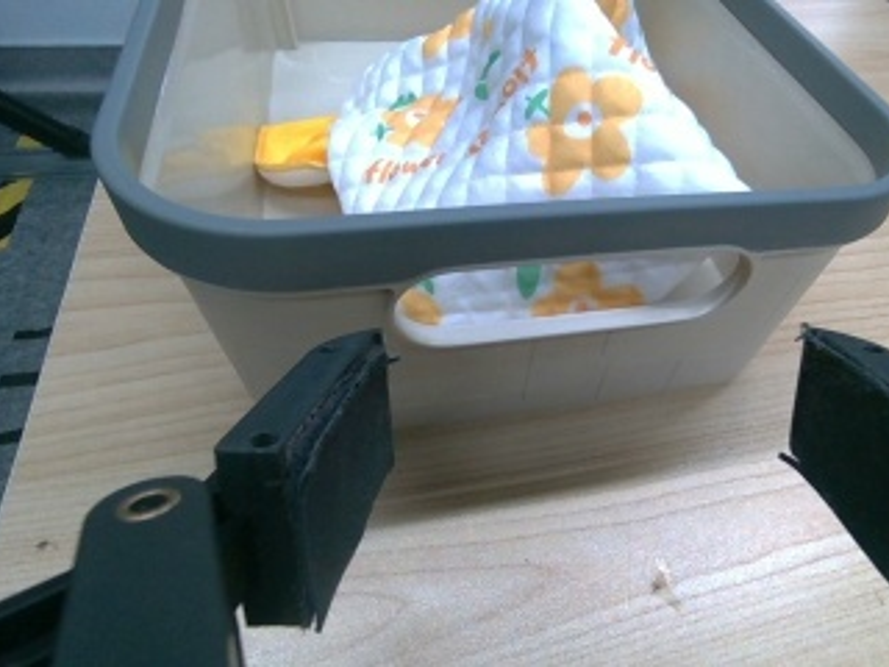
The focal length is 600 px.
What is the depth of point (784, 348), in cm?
22.4
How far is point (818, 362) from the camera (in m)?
0.092
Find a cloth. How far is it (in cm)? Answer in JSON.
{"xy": [515, 109], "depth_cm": 15.2}
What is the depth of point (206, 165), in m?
0.170
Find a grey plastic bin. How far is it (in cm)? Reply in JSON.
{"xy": [295, 270], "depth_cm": 11.4}
